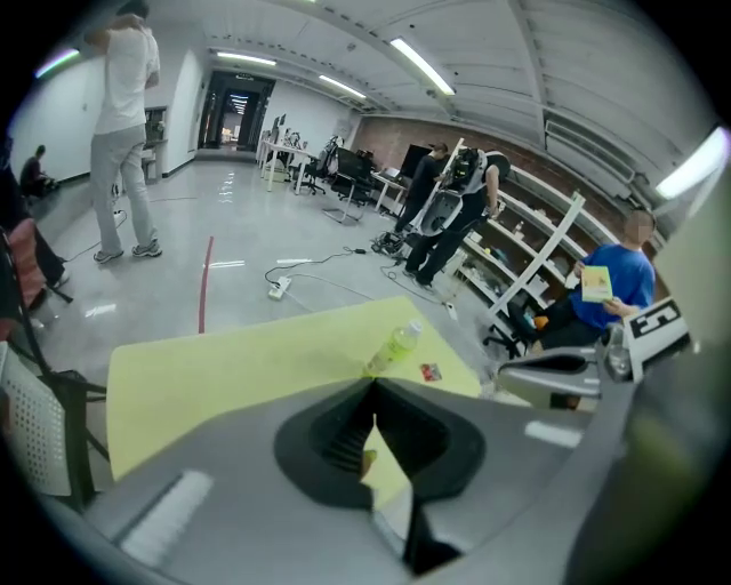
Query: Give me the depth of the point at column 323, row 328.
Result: 18.7in
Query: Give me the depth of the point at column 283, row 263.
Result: 49.2in
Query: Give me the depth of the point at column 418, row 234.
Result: 116.7in
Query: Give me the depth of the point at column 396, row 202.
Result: 149.9in
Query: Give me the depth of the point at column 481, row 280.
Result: 93.1in
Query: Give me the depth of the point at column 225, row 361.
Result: 11.7in
